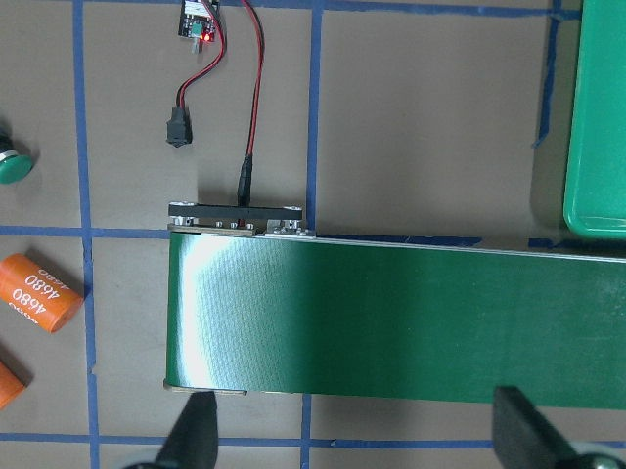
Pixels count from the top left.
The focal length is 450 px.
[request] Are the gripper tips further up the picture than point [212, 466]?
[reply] Yes.
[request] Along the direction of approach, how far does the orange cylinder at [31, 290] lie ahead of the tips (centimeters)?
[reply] 28.7 cm in the pointing direction.
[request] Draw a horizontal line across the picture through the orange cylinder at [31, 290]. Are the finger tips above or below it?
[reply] The finger tips appear below the orange cylinder at [31, 290] in the picture.
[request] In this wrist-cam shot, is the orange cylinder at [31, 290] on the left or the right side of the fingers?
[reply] From what I can see, left.
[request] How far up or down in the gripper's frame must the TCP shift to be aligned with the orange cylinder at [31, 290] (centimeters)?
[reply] The gripper should go 3.0 cm down.
